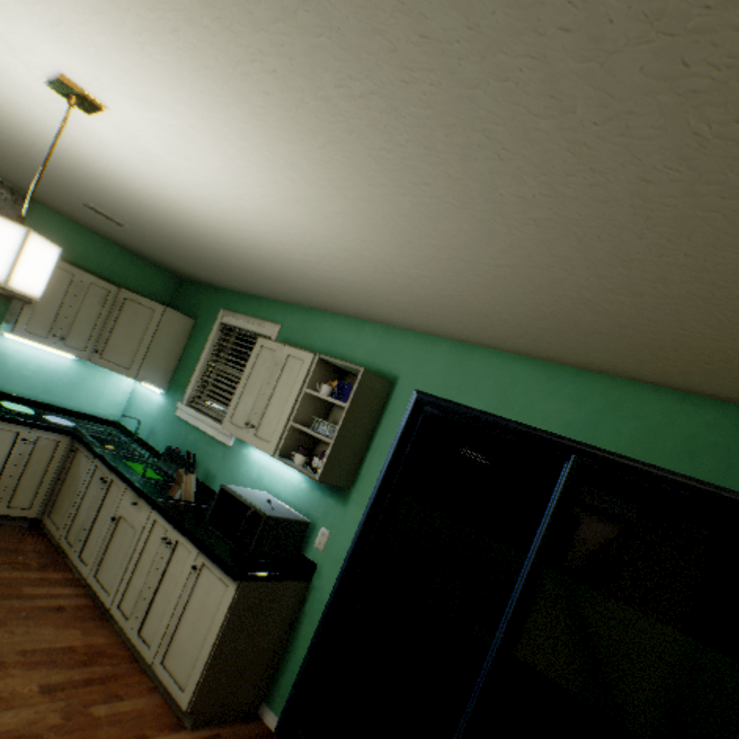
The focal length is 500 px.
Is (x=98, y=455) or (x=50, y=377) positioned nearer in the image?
(x=98, y=455)

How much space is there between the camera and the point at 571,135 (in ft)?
3.28

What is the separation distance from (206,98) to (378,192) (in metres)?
0.53

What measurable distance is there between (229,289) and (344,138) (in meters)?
3.33

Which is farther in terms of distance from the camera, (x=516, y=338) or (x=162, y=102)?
(x=516, y=338)

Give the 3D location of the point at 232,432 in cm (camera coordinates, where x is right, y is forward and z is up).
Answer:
(-92, 334, -43)

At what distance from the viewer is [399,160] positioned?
4.38 ft

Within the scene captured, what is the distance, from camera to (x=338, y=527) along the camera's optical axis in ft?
9.73

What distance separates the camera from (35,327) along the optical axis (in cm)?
399

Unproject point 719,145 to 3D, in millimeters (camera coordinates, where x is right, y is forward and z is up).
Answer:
(582, 881, 369)

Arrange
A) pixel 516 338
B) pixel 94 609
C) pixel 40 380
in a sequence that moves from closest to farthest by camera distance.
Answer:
pixel 516 338
pixel 94 609
pixel 40 380

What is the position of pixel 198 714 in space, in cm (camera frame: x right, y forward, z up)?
(-92, 252, -185)

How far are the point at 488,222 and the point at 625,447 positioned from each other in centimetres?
135

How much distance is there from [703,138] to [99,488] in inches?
157

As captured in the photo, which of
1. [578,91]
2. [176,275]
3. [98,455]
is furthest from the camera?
[176,275]

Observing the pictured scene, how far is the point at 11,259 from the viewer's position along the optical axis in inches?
62.5

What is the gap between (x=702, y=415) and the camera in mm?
2097

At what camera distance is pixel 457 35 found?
890 mm

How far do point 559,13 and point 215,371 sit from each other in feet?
12.6

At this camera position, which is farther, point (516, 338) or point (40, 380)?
point (40, 380)

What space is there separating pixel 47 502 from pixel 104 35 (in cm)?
391

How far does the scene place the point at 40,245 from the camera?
65.8 inches

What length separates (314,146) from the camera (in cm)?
144
